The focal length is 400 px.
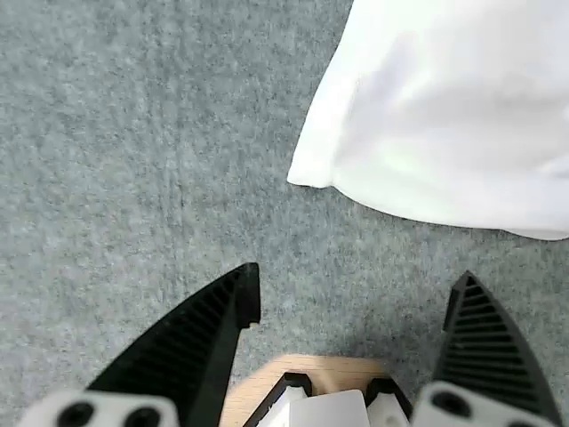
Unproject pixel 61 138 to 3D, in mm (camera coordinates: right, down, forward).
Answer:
(-112, -38, 215)

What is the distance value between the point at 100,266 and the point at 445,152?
19.7 centimetres

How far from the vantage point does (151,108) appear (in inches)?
8.14

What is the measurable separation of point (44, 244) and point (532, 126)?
262mm

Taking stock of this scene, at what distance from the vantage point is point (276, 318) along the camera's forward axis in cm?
23.3

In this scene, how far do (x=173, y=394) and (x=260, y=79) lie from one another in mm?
156

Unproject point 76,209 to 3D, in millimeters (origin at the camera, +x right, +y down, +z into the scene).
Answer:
(-110, 0, 226)

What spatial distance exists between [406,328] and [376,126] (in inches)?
4.51

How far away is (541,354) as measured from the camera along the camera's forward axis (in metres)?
0.230

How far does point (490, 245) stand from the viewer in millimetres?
214

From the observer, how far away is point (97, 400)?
74 mm

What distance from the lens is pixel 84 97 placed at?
208mm

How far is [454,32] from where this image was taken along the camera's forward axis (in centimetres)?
18.0

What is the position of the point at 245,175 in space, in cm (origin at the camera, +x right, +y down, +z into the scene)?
(-1.5, -1.8, 21.3)

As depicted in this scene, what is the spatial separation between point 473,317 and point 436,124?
12.0 cm

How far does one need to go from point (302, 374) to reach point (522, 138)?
6.74 inches

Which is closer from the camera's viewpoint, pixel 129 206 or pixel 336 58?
pixel 336 58

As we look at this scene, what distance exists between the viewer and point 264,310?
9.13 inches

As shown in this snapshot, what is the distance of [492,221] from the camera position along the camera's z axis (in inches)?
7.95
